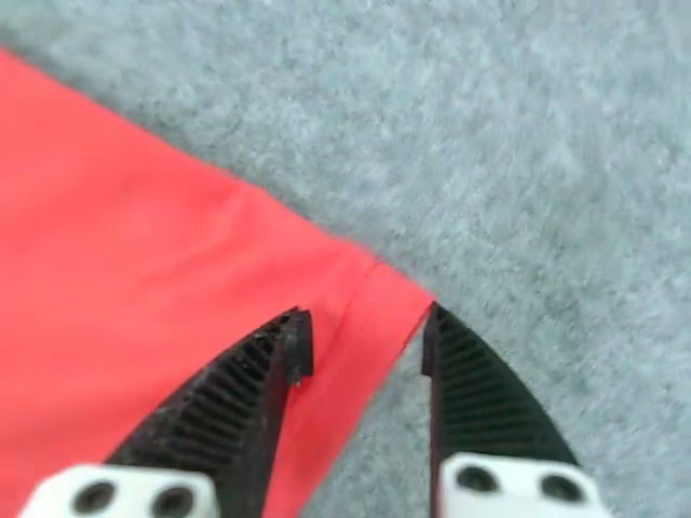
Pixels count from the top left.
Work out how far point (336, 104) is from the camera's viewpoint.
Point (336, 104) appears at a camera distance of 15.8 centimetres.
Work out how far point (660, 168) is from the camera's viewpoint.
Point (660, 168) appears at a camera distance of 19.0 centimetres.
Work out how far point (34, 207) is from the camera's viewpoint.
Point (34, 207) appears at a camera distance of 13.6 centimetres.
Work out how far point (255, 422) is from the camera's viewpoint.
Point (255, 422) appears at a camera distance of 9.3 centimetres.
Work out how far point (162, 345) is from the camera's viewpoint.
Point (162, 345) appears at a camera distance of 14.7 centimetres.
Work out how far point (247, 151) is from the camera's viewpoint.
Point (247, 151) appears at a camera distance of 15.5 centimetres.
